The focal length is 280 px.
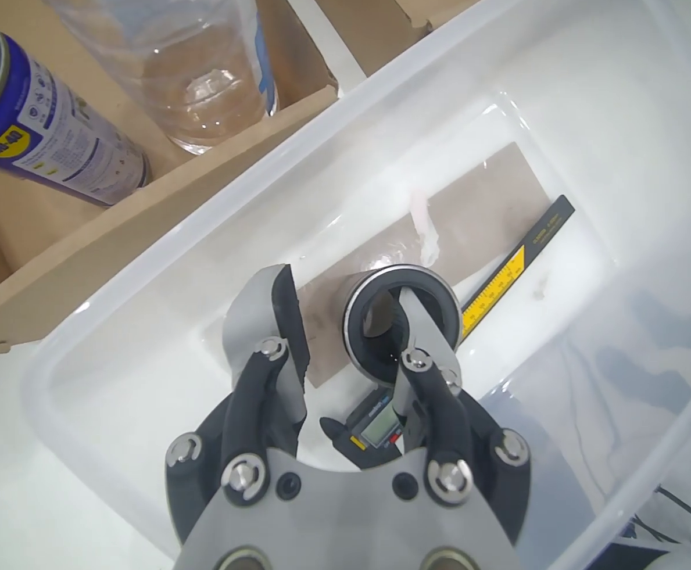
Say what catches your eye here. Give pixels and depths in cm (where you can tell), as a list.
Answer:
- yellow printed label (8, 143)
- yellow scale (504, 278): 18.6 cm
- brown flat sheet (491, 201): 19.4 cm
- blue-and-white label (262, 57): 11.5 cm

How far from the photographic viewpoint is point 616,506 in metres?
0.102

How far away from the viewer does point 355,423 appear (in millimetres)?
166

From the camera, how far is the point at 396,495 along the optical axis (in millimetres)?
57

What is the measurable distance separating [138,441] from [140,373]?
0.043 metres

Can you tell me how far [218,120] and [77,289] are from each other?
4.18 inches

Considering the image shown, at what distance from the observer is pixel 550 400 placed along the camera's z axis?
6.75 inches

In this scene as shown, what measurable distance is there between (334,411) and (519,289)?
6.10 inches

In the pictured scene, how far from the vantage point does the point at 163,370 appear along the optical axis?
0.547ft

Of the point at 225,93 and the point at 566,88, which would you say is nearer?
the point at 225,93

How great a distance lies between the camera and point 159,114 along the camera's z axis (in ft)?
0.372

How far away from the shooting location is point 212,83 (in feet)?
0.339

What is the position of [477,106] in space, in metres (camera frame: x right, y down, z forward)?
(0.094, -0.127, 0.193)

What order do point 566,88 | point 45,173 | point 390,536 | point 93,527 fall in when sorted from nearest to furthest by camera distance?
point 390,536 < point 45,173 < point 93,527 < point 566,88

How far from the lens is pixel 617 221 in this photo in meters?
0.208

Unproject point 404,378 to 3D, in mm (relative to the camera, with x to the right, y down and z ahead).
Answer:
(19, 30, 89)

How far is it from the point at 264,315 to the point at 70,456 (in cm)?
7.1

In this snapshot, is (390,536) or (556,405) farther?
(556,405)
